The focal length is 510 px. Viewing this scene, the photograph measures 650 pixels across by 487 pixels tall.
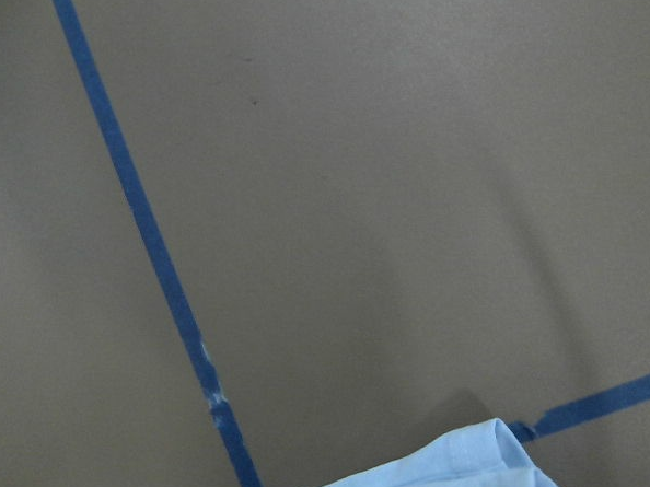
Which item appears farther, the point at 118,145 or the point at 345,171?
the point at 118,145

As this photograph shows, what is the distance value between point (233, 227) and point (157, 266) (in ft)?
0.144

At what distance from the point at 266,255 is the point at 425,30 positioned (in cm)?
12.7

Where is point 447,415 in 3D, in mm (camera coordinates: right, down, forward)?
(54, 76, 225)

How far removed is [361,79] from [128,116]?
4.69 inches

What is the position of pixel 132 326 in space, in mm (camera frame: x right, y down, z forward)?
(-95, 41, 251)

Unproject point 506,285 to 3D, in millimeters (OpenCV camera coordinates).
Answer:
(79, 18, 221)

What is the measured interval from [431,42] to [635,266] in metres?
0.132

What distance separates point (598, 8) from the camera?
0.220m

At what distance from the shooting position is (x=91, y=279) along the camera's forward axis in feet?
0.840

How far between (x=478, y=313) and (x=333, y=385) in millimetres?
73

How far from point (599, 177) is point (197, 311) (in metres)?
0.192

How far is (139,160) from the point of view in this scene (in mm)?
254

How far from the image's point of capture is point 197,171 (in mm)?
249

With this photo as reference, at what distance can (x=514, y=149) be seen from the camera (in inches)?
8.73

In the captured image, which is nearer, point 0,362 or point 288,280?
point 288,280

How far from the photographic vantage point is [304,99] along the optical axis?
9.46 inches

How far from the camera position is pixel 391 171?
0.756 feet

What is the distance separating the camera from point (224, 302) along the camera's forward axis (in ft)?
0.798

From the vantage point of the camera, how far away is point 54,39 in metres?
0.263

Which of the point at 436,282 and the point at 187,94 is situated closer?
the point at 436,282
